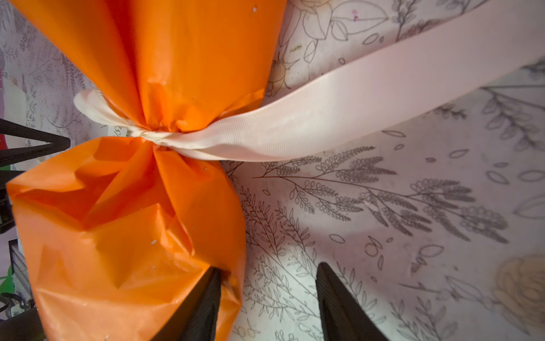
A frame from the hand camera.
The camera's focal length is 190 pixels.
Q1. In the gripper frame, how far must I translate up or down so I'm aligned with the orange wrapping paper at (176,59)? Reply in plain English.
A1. Approximately 8.9 centimeters up.

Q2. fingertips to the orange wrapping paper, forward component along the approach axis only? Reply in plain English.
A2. 2.4 centimeters in the pointing direction.

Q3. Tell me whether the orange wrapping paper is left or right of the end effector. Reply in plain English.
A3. Looks like left.

